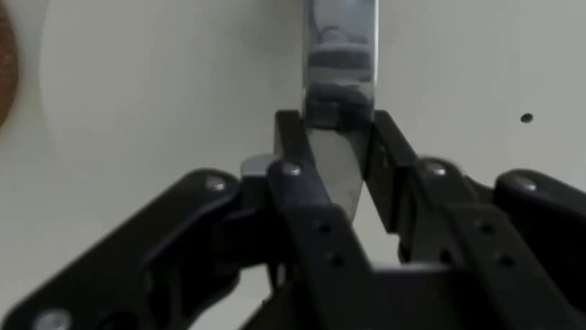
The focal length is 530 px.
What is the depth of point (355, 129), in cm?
16.5
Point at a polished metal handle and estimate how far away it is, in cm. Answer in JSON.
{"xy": [341, 6], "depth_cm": 16.4}
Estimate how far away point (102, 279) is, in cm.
9.0
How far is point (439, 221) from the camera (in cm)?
10.3
